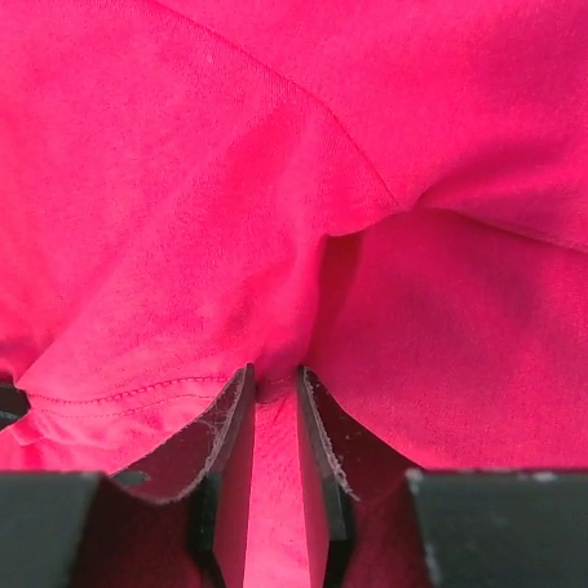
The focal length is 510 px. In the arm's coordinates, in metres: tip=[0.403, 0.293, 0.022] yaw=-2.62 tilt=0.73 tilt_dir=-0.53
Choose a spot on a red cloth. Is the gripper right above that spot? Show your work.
Red cloth: pixel (425, 200)
Where the gripper would land: (281, 376)
Error right in the picture: about 0.040 m
Error up in the picture: about 0.052 m
Picture right, in the arm's axes = (cos(yaw), sin(yaw)) = (cos(-2.62), sin(-2.62)) = (-0.867, -0.498)
Picture up, in the arm's axes = (-sin(yaw), cos(yaw)) = (0.498, -0.867)
Move = error right * picture right + error up * picture up = 0.040 * (-0.867, -0.498) + 0.052 * (0.498, -0.867) = (-0.009, -0.065) m
Goal = tip + move = (0.403, 0.293) + (-0.009, -0.065) = (0.394, 0.228) m
Length of the move = sqrt((-0.009)^2 + (-0.065)^2) = 0.066 m
Lined up (within 0.02 m)? 0.066 >= 0.02, so no
